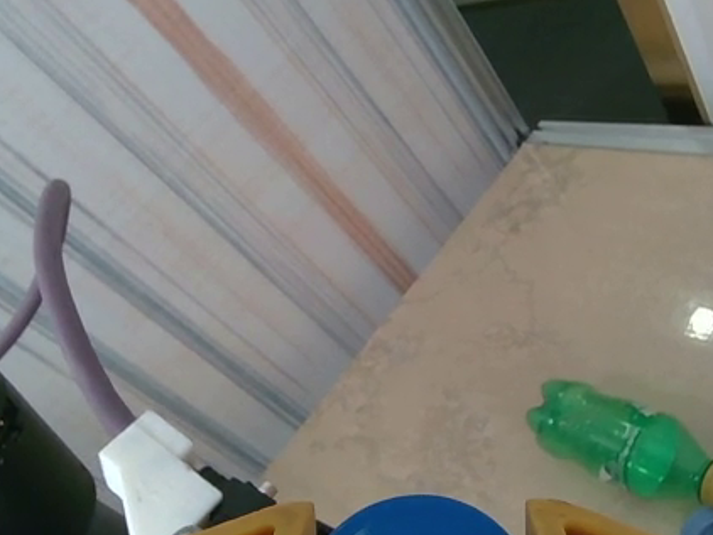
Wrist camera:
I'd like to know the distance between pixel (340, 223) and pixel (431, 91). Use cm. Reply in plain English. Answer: 20.5 cm or so.
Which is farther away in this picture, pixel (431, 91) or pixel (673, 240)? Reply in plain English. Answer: The more distant is pixel (431, 91).
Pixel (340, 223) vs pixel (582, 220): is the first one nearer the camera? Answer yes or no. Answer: no
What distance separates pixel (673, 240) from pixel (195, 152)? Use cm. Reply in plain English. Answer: They're about 48.6 cm apart.
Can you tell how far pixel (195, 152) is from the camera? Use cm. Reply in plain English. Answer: That's 71.5 cm.
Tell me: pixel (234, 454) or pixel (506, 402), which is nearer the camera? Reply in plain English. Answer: Pixel (506, 402) is closest.
